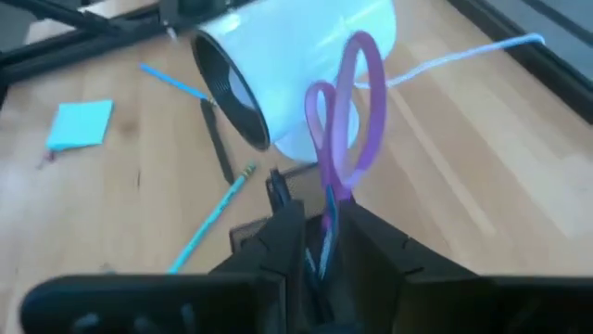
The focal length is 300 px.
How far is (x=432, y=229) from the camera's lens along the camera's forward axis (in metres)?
0.271

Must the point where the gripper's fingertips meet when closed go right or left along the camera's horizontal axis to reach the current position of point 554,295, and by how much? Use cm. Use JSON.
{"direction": "right", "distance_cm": 1.9}

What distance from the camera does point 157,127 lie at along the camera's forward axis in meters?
0.401

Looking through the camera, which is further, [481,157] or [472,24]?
[472,24]

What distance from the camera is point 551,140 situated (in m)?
0.296

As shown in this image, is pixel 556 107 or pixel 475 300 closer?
pixel 475 300

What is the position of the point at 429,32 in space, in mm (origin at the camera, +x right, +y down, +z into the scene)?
(183, -184, 405)

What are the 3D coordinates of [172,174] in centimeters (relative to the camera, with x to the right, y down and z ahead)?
(-14.5, 0.9, 35.5)

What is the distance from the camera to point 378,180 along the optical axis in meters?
0.305

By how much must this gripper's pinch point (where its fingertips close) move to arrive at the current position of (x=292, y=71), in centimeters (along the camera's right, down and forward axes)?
(-1.3, -8.9, 11.1)

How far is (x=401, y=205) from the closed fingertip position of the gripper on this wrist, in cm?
20.2

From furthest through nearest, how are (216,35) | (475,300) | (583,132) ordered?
(583,132)
(216,35)
(475,300)

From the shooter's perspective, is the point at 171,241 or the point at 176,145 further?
the point at 176,145

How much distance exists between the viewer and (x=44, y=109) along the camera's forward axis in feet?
1.514

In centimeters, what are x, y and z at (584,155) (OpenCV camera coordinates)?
(27.6, -1.1, 28.4)

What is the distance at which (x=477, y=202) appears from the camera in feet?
0.908

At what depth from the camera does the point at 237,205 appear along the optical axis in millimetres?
318

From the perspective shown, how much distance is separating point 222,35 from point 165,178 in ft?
0.688

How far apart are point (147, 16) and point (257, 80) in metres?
0.439

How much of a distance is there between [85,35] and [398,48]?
1.676ft

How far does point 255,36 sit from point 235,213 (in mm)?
177

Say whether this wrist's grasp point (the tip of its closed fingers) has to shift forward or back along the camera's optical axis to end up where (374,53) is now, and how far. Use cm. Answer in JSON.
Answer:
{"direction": "forward", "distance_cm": 4.6}

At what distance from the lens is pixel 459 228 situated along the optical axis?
0.878 ft

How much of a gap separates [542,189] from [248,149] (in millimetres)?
297

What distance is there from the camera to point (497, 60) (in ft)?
1.177

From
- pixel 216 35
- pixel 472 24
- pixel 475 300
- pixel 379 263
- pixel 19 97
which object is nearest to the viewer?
pixel 475 300
